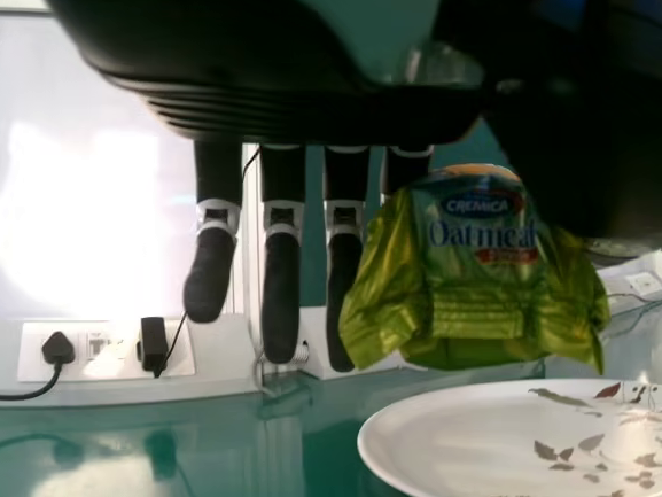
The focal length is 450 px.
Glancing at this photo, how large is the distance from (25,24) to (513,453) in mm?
699

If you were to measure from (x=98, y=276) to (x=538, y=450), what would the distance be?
0.453m

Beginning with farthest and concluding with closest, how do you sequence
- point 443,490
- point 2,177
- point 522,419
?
1. point 2,177
2. point 522,419
3. point 443,490

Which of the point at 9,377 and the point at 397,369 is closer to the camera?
the point at 9,377

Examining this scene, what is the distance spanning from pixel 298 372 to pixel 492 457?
1.038 feet

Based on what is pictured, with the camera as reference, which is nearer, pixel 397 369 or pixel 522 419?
pixel 522 419

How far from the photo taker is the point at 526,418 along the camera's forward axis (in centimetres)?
30.7

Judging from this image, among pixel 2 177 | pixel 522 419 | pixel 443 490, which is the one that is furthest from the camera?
pixel 2 177

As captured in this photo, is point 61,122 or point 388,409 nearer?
point 388,409

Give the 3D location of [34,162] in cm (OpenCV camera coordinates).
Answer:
(-34.5, -9.8, 44.4)

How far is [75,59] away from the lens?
0.489 meters

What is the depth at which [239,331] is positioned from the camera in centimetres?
49.7

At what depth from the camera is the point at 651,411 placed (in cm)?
26.6

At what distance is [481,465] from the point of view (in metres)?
0.238

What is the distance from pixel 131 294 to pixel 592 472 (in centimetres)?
46.1

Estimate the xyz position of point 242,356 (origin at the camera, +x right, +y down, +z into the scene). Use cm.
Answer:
(-9.6, 11.8, 47.2)

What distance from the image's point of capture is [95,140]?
0.486 m

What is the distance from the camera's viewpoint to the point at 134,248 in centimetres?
48.5

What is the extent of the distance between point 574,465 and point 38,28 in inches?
28.15

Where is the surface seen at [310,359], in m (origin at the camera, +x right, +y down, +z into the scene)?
(-0.024, 0.133, 0.522)

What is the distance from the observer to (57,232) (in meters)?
0.443

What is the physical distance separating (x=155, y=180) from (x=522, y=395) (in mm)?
464

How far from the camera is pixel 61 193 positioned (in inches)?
17.88
